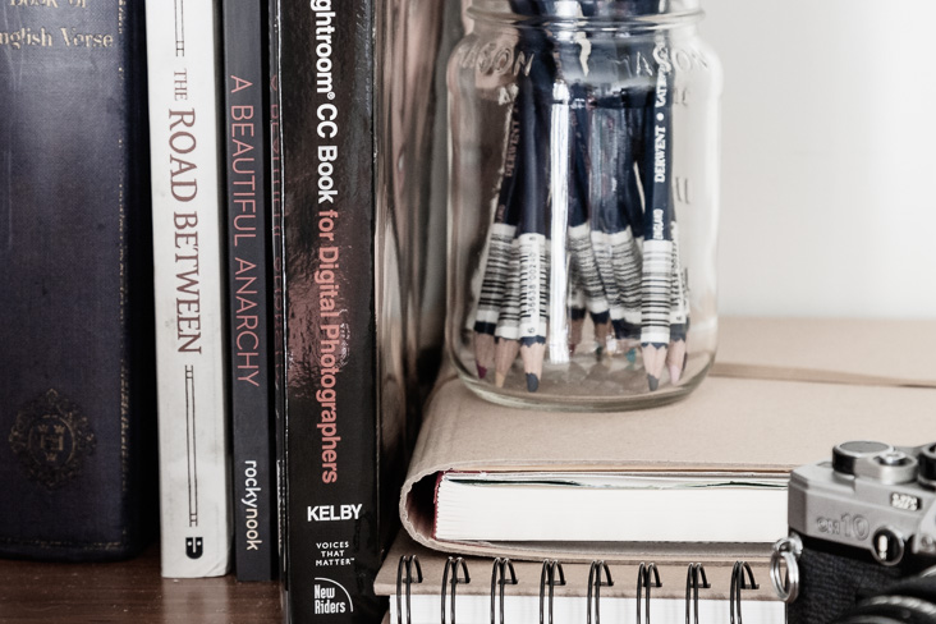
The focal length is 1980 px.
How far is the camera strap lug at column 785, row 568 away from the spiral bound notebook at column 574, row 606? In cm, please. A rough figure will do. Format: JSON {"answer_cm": 7}
